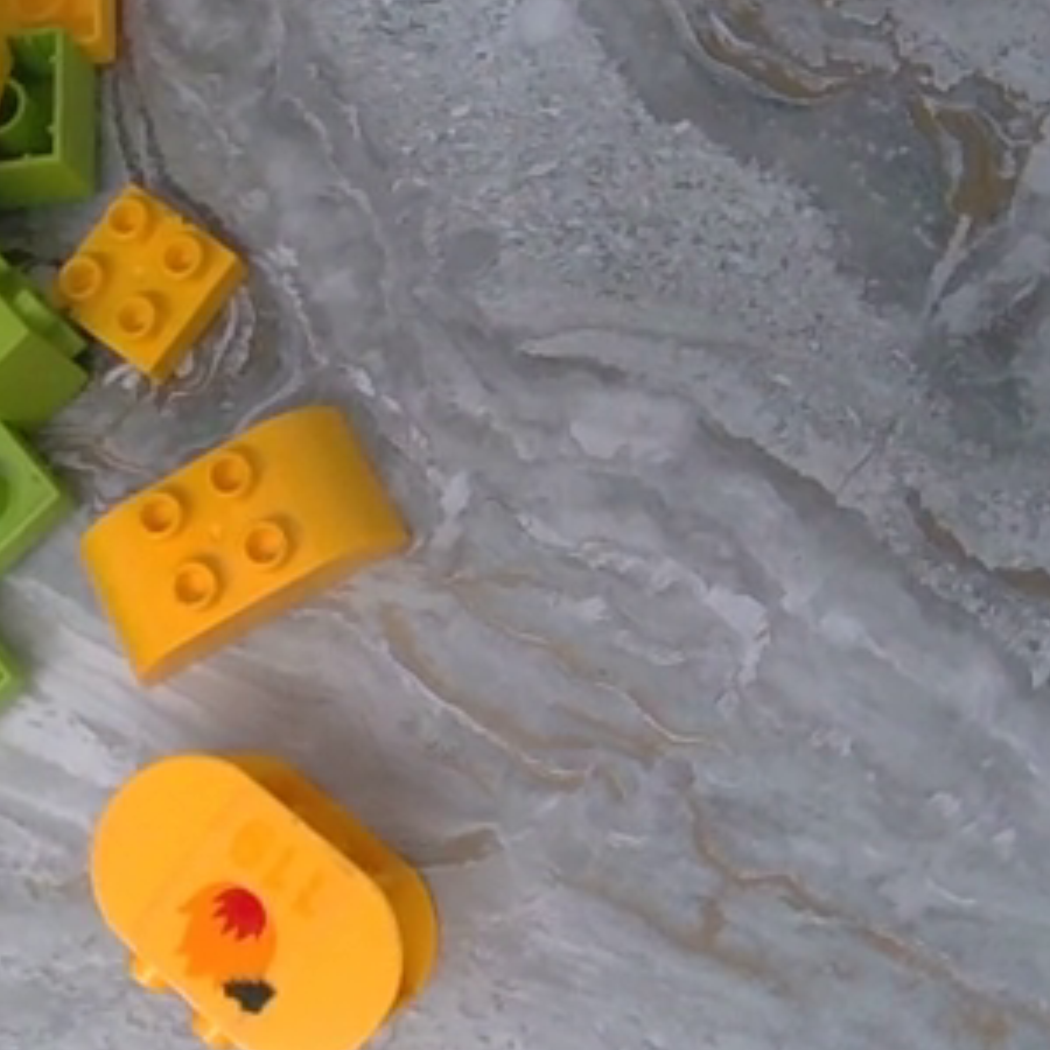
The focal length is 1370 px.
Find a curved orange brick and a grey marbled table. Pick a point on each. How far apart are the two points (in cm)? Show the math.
Curved orange brick: pixel (239, 537), depth ≈ 26.3 cm
Grey marbled table: pixel (813, 600), depth ≈ 26.1 cm
Offset across the image ≈ 11.0 cm
Depth offset = 26.3 - 26.1 = 0.2 cm
Distance = √(offset across the image² + depth offset²) = √(11.0² + 0.2²) = 11.0 cm
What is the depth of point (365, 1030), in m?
0.234
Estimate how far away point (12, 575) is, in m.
0.296
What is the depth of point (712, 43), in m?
0.285
